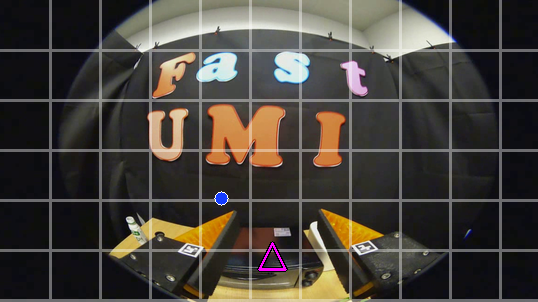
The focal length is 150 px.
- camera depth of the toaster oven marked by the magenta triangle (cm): 27.0
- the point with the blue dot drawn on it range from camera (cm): 68.0
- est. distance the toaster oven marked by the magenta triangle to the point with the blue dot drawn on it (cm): 47.4
